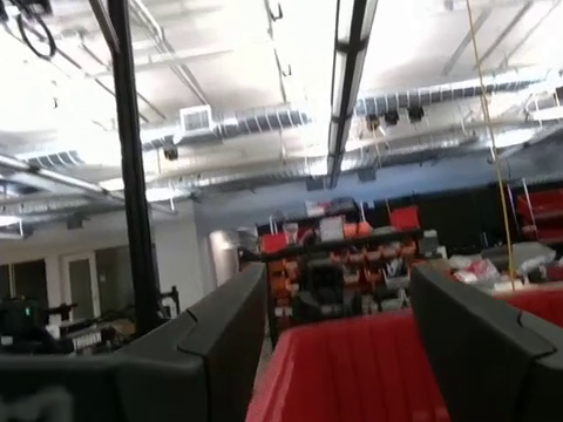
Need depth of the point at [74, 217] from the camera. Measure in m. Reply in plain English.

That's 5.68 m.

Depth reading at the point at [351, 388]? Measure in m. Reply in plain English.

Its depth is about 0.46 m.

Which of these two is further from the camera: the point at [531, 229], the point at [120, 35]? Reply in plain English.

Probably the point at [531, 229].

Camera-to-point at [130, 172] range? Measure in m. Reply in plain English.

That's 0.81 m.

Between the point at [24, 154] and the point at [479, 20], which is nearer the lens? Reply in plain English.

I'd say the point at [479, 20].

